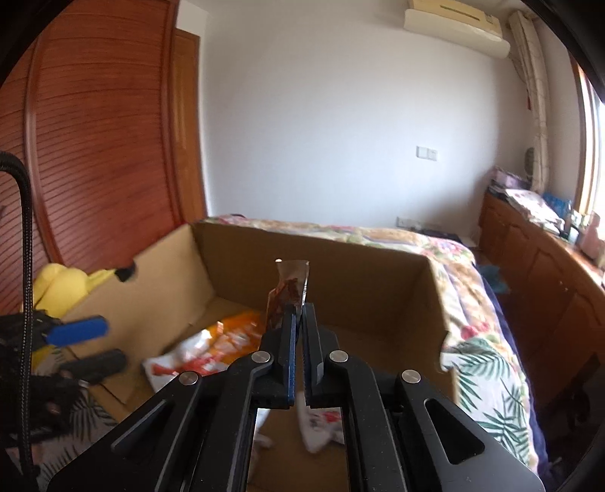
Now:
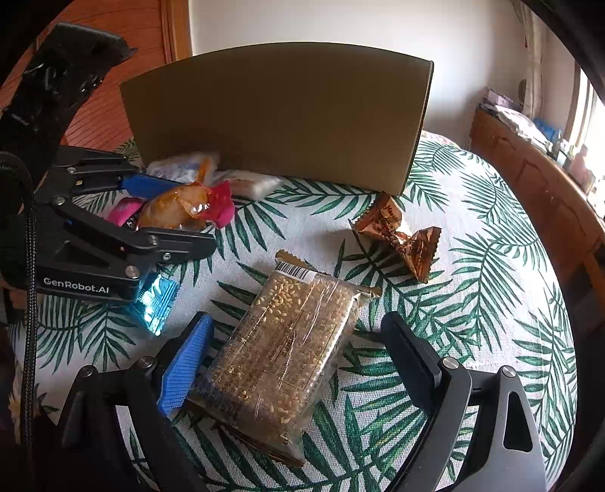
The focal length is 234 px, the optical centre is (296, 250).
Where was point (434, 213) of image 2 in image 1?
out of view
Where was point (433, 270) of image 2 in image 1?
out of view
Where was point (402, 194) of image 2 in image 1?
out of view
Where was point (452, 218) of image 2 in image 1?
out of view
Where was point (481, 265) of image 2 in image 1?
out of view
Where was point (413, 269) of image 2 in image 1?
out of view
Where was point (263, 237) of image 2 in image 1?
out of view
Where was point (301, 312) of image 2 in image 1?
out of view
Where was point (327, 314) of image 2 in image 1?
out of view
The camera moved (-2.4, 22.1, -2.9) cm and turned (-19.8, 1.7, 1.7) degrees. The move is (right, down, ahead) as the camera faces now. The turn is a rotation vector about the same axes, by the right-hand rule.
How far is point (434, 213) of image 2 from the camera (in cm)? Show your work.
In image 1: out of view, so can't triangulate
Depth by eye ≈ 17.8 cm
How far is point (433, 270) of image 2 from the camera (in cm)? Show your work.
In image 1: out of view, so can't triangulate
Depth by eye ≈ 13.9 cm
